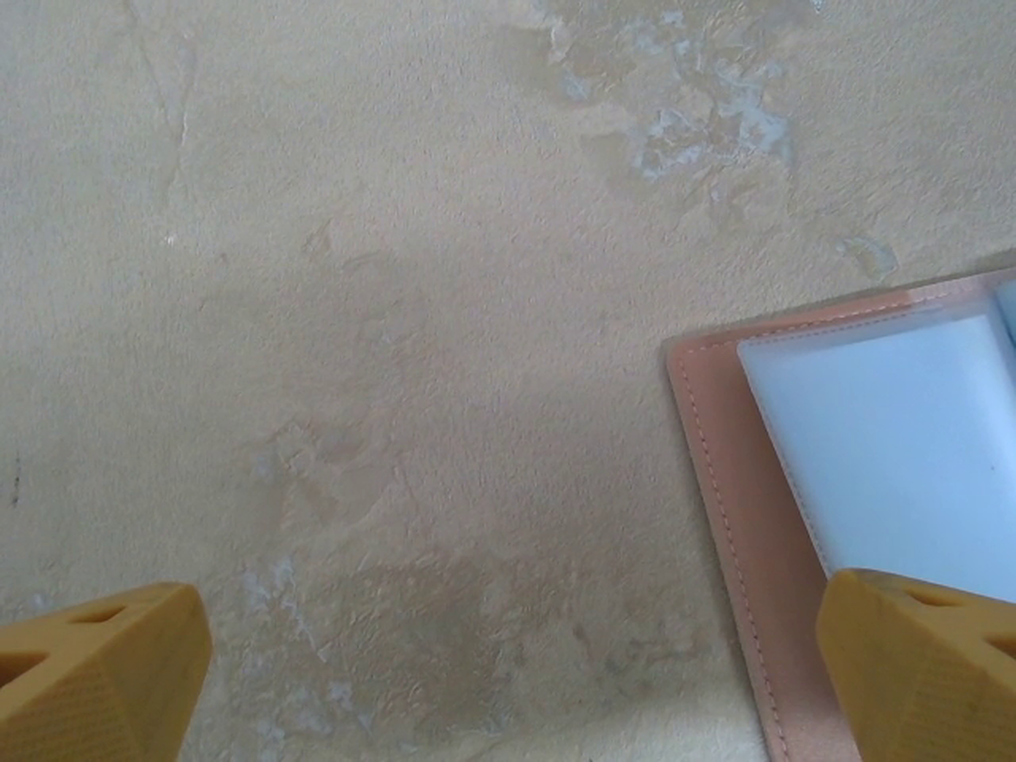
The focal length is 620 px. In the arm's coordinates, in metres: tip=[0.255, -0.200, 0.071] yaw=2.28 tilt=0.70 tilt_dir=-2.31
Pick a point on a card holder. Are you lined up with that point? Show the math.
Card holder: at (723, 477)
Where the gripper would land if it went straight down: (529, 575)
Offset right in the image: about 0.046 m
Offset up in the image: about 0.023 m
Image right, in the arm's axes = (cos(yaw), sin(yaw)) = (cos(2.28), sin(2.28)) = (-0.651, 0.759)
Image up, in the arm's axes = (-sin(yaw), cos(yaw)) = (-0.759, -0.651)
Move = offset right * image right + offset up * image up = 0.046 * (-0.651, 0.759) + 0.023 * (-0.759, -0.651) = (-0.047, 0.020) m
Goal = tip + move = (0.255, -0.200) + (-0.047, 0.020) = (0.208, -0.180) m
Distance to move = sqrt((-0.047)^2 + 0.020^2) = 0.051 m
Lined up (within 0.02 m)? 0.051 >= 0.02, so no
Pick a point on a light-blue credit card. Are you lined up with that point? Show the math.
Light-blue credit card: at (905, 461)
Where the gripper would land if it went straight down: (529, 575)
Offset right in the image: about 0.085 m
Offset up in the image: about 0.026 m
Image right, in the arm's axes = (cos(yaw), sin(yaw)) = (cos(2.28), sin(2.28)) = (-0.651, 0.759)
Image up, in the arm's axes = (-sin(yaw), cos(yaw)) = (-0.759, -0.651)
Move = offset right * image right + offset up * image up = 0.085 * (-0.651, 0.759) + 0.026 * (-0.759, -0.651) = (-0.075, 0.048) m
Goal = tip + move = (0.255, -0.200) + (-0.075, 0.048) = (0.180, -0.152) m
Distance to move = sqrt((-0.075)^2 + 0.048^2) = 0.089 m
Lined up (within 0.02 m)? 0.089 >= 0.02, so no
